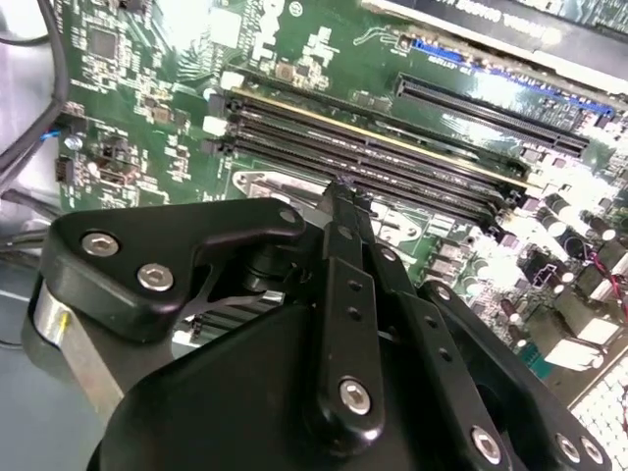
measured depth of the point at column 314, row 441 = 60 millimetres.
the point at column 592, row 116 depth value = 173 millimetres.
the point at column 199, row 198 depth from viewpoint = 209 millimetres.
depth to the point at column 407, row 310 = 94 millimetres.
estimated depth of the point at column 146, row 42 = 172 millimetres.
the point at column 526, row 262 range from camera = 214 millimetres.
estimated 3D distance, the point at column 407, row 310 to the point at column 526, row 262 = 153 millimetres.
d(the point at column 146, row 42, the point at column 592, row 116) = 202 millimetres.
